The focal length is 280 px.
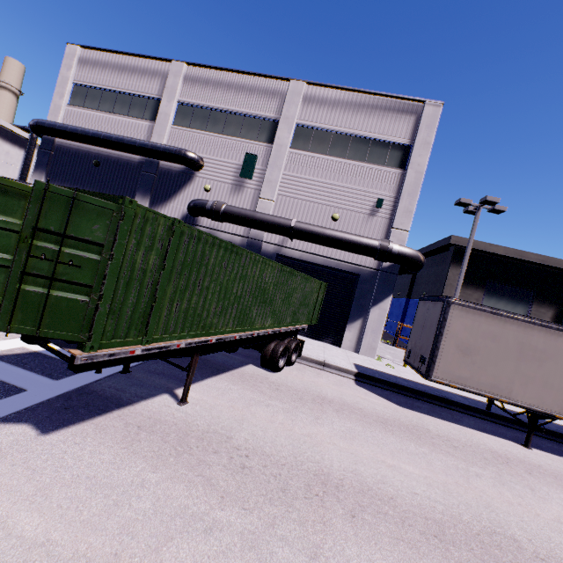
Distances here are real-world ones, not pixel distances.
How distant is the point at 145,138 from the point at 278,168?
30.4ft

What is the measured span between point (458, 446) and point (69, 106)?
92.4 feet

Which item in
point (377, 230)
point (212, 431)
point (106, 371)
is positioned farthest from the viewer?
point (377, 230)

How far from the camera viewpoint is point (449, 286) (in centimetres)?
2484

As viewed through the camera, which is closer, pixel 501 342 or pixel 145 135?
pixel 501 342

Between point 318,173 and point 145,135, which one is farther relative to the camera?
point 145,135

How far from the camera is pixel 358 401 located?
9.11m

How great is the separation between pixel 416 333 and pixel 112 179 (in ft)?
66.8

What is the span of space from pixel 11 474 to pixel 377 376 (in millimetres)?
11261

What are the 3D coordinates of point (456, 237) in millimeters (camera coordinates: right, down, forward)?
(15235, -3780, 24438)

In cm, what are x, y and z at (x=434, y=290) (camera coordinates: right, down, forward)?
(1524, 92, 2811)

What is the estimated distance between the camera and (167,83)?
18266 millimetres

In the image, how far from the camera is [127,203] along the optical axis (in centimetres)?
377

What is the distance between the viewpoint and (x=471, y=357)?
910cm

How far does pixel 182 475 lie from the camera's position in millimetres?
4094

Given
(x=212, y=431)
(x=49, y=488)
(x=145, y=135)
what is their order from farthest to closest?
(x=145, y=135)
(x=212, y=431)
(x=49, y=488)

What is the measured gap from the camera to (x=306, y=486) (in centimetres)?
456

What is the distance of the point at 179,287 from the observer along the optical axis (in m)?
5.10

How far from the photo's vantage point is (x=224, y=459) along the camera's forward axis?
4.67 metres

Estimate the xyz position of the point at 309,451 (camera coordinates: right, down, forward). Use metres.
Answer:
(0.55, 3.36, 5.55)

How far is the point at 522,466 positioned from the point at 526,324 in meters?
4.08

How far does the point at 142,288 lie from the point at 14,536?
293cm

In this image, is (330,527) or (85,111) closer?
(330,527)
